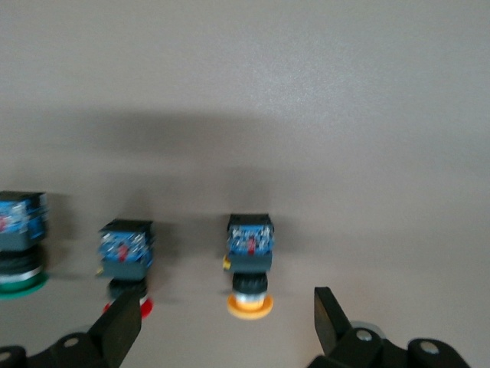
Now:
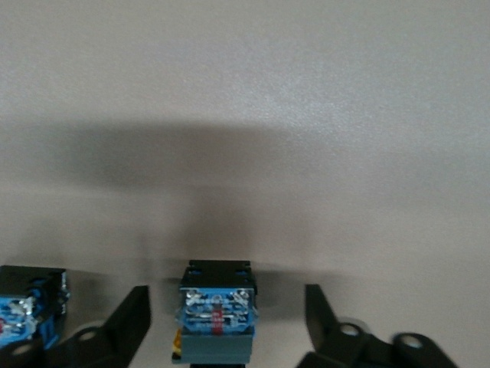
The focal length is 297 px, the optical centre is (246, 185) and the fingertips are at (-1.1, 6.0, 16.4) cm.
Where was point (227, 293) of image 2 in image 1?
[257, 230]
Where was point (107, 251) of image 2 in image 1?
[178, 209]
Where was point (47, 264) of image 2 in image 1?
[141, 218]
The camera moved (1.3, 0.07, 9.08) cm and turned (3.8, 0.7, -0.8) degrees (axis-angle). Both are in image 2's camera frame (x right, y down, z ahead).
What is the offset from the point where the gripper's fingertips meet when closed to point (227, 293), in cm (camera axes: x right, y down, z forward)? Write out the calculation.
In image 1: (257, 230)
Lens distortion: small
With the camera's turn undone = (257, 230) rotated by (-3.8, -0.7, 0.8) degrees = (253, 250)
Disparity in y = 250 - 293 = -43 px
Pixels from centre = 250 - 185 = 65 px
Depth = (focal length × move down - pixels from centre × move ahead) / disparity = (297 × 0.07 - 65 × 9.08) / (-43) = (20.79 - 590.2) / (-43) = -569.41 / (-43) = 13.2 cm
Right of the camera = (x - centre x) × depth / focal length = (227 - 246) × 13.2 / 297 = -0.8 cm
Down from the camera = (y - centre y) × depth / focal length = (293 - 185) × 13.2 / 297 = 4.8 cm
Offset = (right, down, depth) - fingertips = (-0.8, 4.8, 13.2) - (-1.1, 6.0, 16.4) = (0.3, -1.2, -3.2) cm
Between the fingers? maybe
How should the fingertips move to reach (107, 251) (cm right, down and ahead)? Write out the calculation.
In image 1: (178, 209)
Lens distortion: small
With the camera's turn undone = (178, 209) rotated by (-3.8, -0.7, 0.8) degrees = (173, 228)
Disparity in x = 173 - 107 = 66 px
Pixels from centre = 173 - 246 = -73 px
Depth = (focal length × move right - pixels from centre × move ahead) / disparity = (297 × 1.3 - (-73) × 9.08) / 66 = (386.1 - (-662.84)) / 66 = 1048.94 / 66 = 15.9 cm
Right of the camera = (x - centre x) × depth / focal length = (107 - 246) × 15.9 / 297 = -7.4 cm
Down from the camera = (y - centre y) × depth / focal length = (251 - 185) × 15.9 / 297 = 3.5 cm
Offset = (right, down, depth) - fingertips = (-7.4, 3.5, 15.9) - (-1.1, 6.0, 16.4) = (-6.3, -2.5, -0.5) cm
Between the fingers? no
